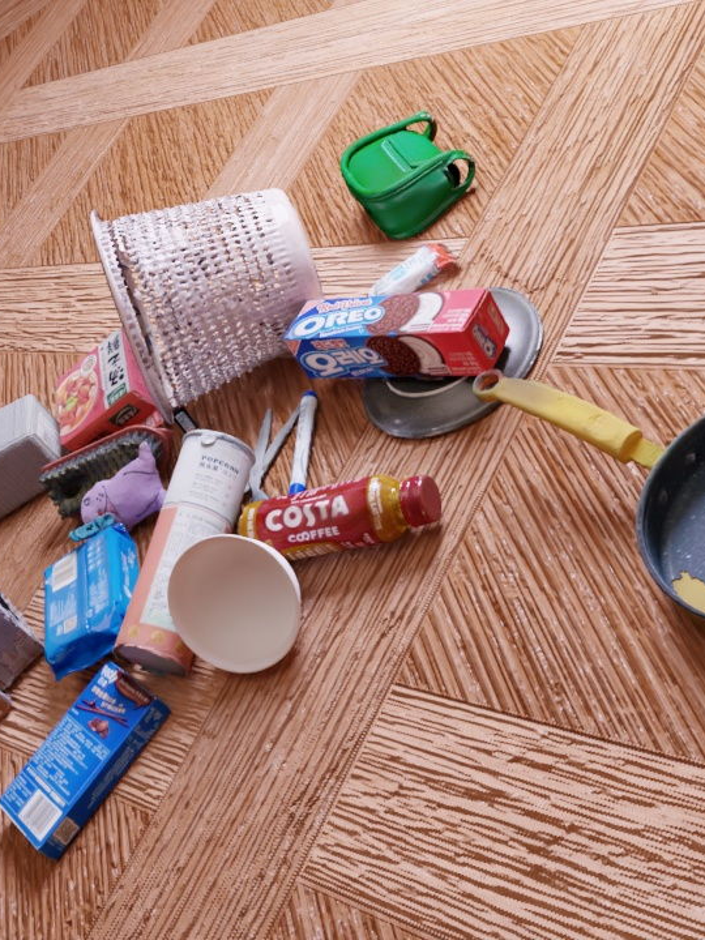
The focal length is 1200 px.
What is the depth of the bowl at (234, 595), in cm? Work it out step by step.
Edges: (234, 533), (234, 673)
Physical span: about 11.7 cm
Apparent span = 673 - 533 = 140 px
Distance = focal length * physical span / apparent span = 1200 * 11.7 / 140 = 100.3 cm
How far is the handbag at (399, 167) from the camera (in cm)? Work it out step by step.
Edges: (374, 223), (464, 151)
Physical span: about 12.2 cm
Apparent span = sqrt((464 - 374)^2 + (223 - 151)^2) = 115 px
Distance = focal length * physical span / apparent span = 1200 * 12.2 / 115 = 127.3 cm
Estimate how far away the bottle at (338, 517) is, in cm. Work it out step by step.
Edges: (236, 531), (439, 493)
Physical span: about 17.4 cm
Apparent span = sqrt((439 - 236)^2 + (531 - 493)^2) = 207 px
Distance = focal length * physical span / apparent span = 1200 * 17.4 / 207 = 100.9 cm
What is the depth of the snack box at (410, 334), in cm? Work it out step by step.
Edges: (284, 341), (508, 328)
Physical span: about 20.2 cm
Apparent span = sqrt((508 - 284)^2 + (341 - 328)^2) = 224 px
Distance = focal length * physical span / apparent span = 1200 * 20.2 / 224 = 108.2 cm
